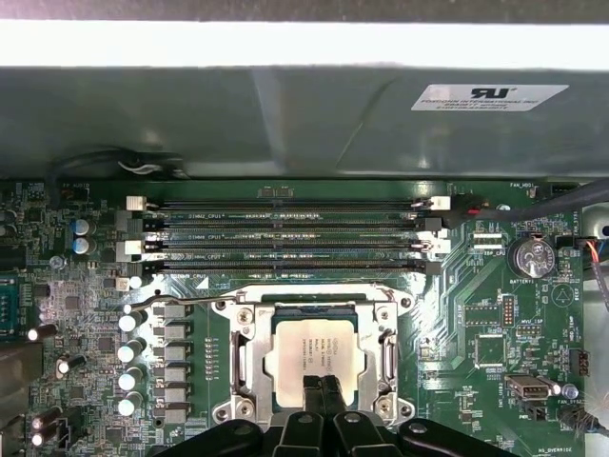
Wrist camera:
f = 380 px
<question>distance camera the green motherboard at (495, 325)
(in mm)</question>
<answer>195 mm</answer>
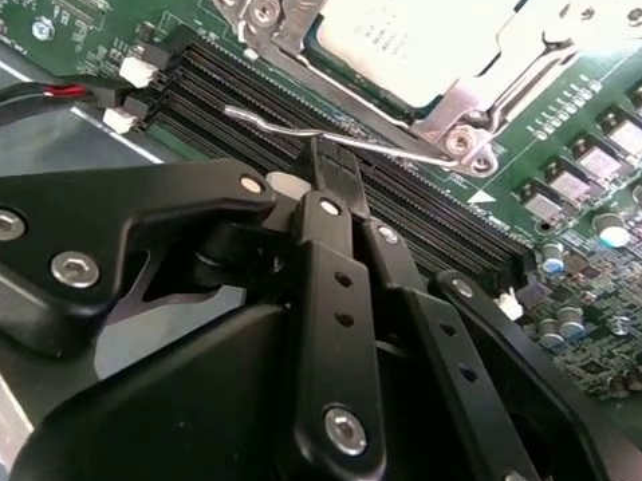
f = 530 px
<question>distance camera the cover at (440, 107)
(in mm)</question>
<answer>153 mm</answer>
